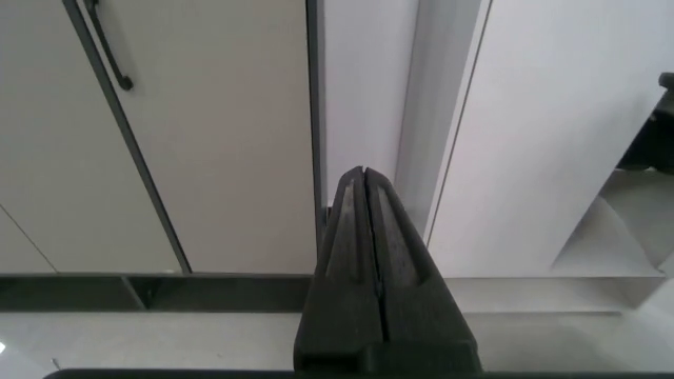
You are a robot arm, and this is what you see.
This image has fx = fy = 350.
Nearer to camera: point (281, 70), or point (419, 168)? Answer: Point (281, 70)
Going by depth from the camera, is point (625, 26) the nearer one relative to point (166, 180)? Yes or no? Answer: Yes
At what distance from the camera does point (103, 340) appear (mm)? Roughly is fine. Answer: About 660 mm
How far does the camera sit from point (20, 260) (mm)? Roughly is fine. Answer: About 591 mm
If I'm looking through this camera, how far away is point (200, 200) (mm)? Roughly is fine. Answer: About 501 mm
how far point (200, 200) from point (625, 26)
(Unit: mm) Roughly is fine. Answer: About 543 mm
